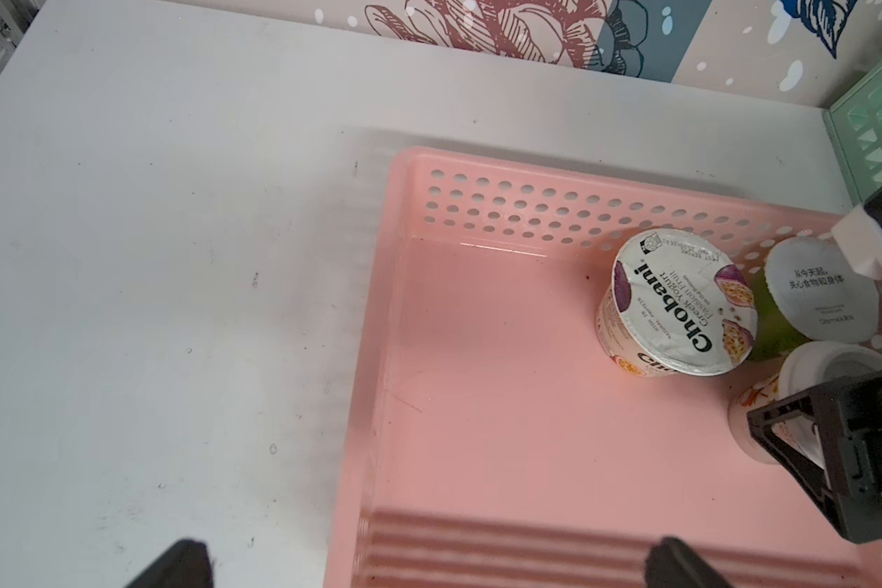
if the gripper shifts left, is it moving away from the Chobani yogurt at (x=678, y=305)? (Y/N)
Y

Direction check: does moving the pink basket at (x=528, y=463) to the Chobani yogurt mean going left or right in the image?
right

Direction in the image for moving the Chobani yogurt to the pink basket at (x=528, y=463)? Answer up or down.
down

